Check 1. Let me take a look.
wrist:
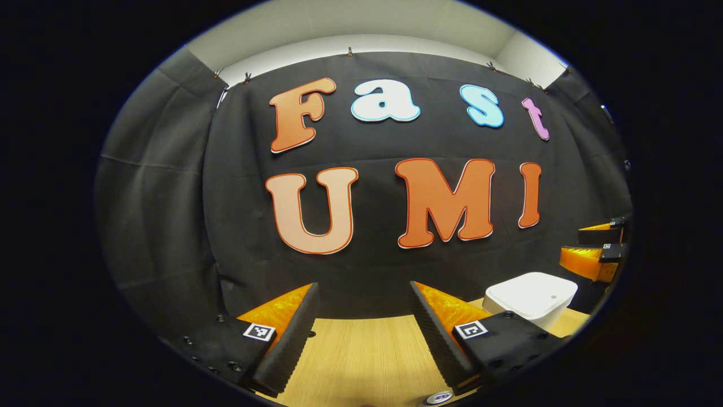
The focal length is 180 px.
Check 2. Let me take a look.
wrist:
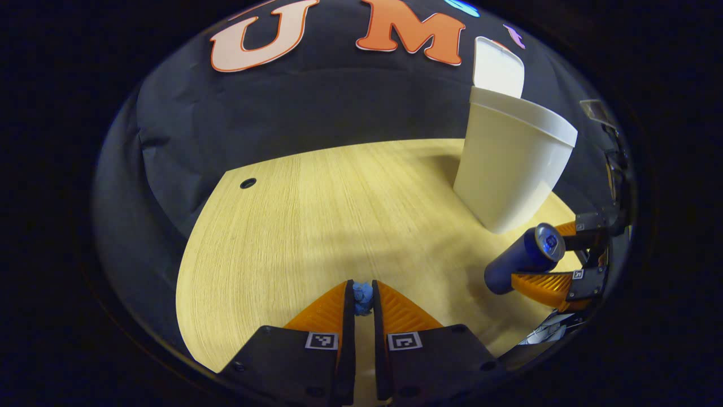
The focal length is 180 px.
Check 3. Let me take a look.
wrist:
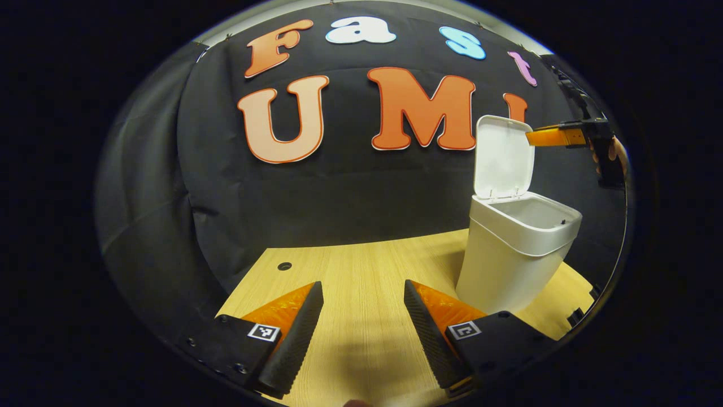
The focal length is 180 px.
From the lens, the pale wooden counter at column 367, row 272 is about 54.9 cm away.
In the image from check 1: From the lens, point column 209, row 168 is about 51.3 cm away.
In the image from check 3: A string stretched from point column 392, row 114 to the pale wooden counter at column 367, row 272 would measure 55.1 cm.
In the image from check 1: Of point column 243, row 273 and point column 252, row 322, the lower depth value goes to point column 252, row 322.
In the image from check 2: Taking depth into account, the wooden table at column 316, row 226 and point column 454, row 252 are 33.7 cm apart.
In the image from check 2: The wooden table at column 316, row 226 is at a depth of 43.2 cm.
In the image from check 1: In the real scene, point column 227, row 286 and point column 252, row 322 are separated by 66.0 cm, point to point.
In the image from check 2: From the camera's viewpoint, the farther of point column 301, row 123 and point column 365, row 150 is point column 365, row 150.
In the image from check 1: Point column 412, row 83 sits 52.8 cm from the camera.
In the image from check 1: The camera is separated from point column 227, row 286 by 48.1 cm.
